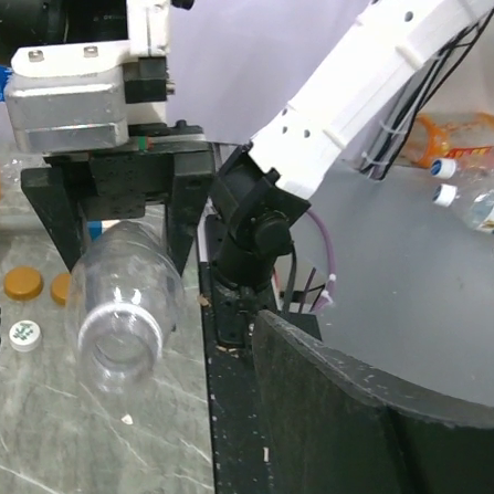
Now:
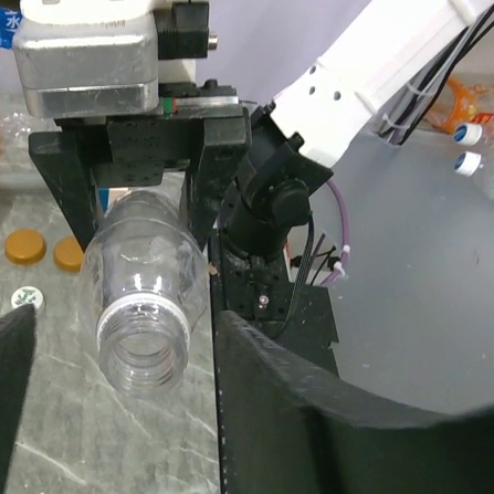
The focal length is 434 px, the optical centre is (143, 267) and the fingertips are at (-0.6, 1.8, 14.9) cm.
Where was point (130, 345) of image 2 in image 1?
[109, 350]
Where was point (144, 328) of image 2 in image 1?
[120, 331]
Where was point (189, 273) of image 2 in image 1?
[164, 288]
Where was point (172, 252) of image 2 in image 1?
[148, 269]
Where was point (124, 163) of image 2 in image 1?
[108, 196]
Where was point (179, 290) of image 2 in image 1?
[155, 302]
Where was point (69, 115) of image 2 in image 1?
[53, 151]
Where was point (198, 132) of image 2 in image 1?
[170, 165]
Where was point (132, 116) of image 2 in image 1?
[110, 153]
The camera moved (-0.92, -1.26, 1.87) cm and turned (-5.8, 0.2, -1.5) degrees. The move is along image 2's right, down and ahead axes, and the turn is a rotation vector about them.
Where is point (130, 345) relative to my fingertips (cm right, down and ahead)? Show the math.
In image 1: (109, 350)
Lens distortion: small
Without the rotation = (109, 350) rotated by (5.8, -0.2, 1.5) degrees = (106, 304)
Disparity in y = 304 - 345 = -41 px
Pixels from centre = 304 - 267 = 37 px
Depth = (focal length × move down - pixels from centre × move ahead) / disparity = (434 × (-1.26) - 37 × 1.87) / (-41) = (-546.84 - 69.19) / (-41) = -616.03 / (-41) = 15.0 cm
Right of the camera = (x - centre x) × depth / focal length = (130 - 143) × 15.0 / 434 = -0.4 cm
Down from the camera = (y - centre y) × depth / focal length = (345 - 267) × 15.0 / 434 = 2.7 cm
From the fingertips = (right, down, depth) - fingertips = (-0.4, 2.7, 15.0) - (-0.6, 1.8, 14.9) = (0.2, 0.9, 0.1) cm
Is that point where the fingertips would close? yes
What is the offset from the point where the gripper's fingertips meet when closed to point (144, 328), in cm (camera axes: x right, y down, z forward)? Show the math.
In image 1: (120, 331)
Lens distortion: small
Without the rotation = (120, 331) rotated by (5.8, -0.2, 1.5) degrees = (118, 286)
Disparity in y = 286 - 328 = -42 px
Pixels from centre = 286 - 267 = 19 px
Depth = (focal length × move down - pixels from centre × move ahead) / disparity = (434 × (-1.26) - 19 × 1.87) / (-42) = (-546.84 - 35.53) / (-42) = -582.37 / (-42) = 13.9 cm
Right of the camera = (x - centre x) × depth / focal length = (144 - 143) × 13.9 / 434 = 0.0 cm
Down from the camera = (y - centre y) × depth / focal length = (328 - 267) × 13.9 / 434 = 2.0 cm
From the fingertips = (right, down, depth) - fingertips = (0.0, 2.0, 13.9) - (-0.6, 1.8, 14.9) = (0.6, 0.2, -1.0) cm
Is that point where the fingertips would close? yes
